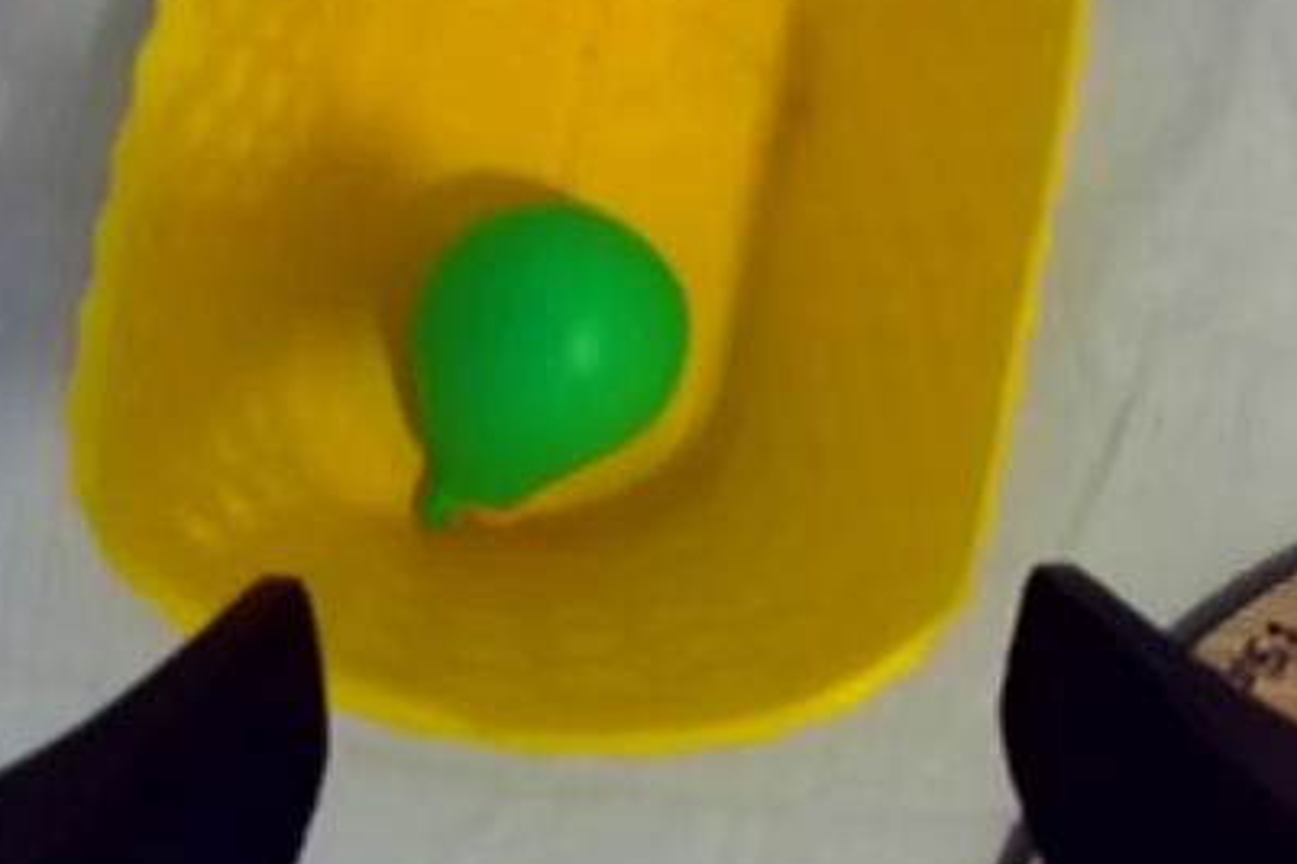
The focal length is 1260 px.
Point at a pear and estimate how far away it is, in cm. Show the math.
Pixel: (544, 354)
Opposite edges: (412, 372), (686, 343)
Size in pixels = sqrt((686 - 412)^2 + (372 - 343)^2) = 276 px
Real size ≈ 6.7 cm
Depth = focal length * real size / size in pixels = 1260 * 6.7 / 276 = 30.6 cm
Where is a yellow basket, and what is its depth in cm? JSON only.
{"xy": [923, 160], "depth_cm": 29.9}
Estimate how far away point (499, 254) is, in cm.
29.5
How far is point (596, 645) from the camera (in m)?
0.278
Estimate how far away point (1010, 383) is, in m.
0.261
